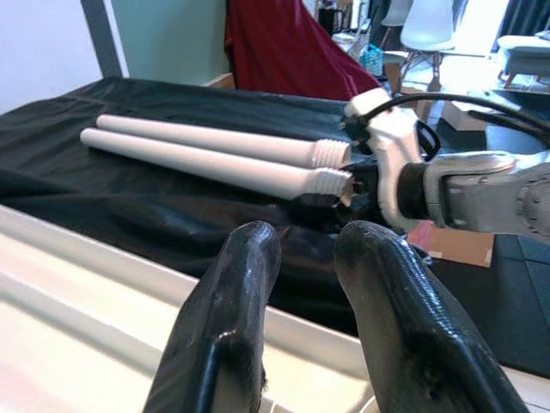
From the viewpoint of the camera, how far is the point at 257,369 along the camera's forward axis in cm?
6.4

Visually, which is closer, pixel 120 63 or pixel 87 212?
pixel 87 212

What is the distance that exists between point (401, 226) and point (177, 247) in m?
0.18

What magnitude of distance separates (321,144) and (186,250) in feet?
0.61

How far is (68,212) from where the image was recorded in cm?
31.7

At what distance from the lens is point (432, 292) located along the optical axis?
0.06 meters

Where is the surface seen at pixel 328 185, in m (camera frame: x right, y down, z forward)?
(0.043, -0.019, 0.302)

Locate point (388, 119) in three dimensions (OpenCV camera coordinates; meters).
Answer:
(0.083, -0.066, 0.262)

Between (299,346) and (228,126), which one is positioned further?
(228,126)

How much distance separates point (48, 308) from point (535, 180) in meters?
0.32

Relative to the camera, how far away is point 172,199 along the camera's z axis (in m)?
0.34

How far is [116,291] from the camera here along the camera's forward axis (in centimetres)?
25.4

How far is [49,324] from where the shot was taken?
22.1cm

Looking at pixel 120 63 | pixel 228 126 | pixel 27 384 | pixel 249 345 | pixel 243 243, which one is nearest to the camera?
pixel 249 345

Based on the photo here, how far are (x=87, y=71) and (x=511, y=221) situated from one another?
86.4 centimetres

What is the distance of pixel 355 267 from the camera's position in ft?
0.28

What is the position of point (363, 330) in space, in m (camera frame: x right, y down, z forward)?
(0.020, 0.029, 0.083)

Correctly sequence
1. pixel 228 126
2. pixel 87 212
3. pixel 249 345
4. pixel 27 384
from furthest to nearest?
1. pixel 228 126
2. pixel 87 212
3. pixel 27 384
4. pixel 249 345

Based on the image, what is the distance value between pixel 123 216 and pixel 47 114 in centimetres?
39.2

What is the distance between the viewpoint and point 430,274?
0.07m

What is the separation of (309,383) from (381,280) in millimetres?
164

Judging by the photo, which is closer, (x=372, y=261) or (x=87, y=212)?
(x=372, y=261)

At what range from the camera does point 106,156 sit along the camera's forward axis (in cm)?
45.6
